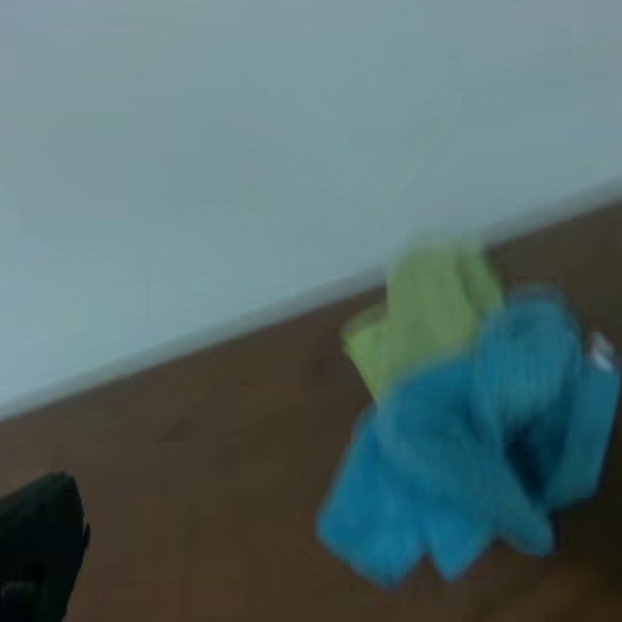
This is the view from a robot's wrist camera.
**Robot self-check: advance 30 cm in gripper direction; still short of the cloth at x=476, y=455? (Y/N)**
N.

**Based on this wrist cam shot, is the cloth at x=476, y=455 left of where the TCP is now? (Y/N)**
N.

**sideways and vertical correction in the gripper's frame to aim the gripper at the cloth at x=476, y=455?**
7.6 cm to the right, 14.5 cm down.

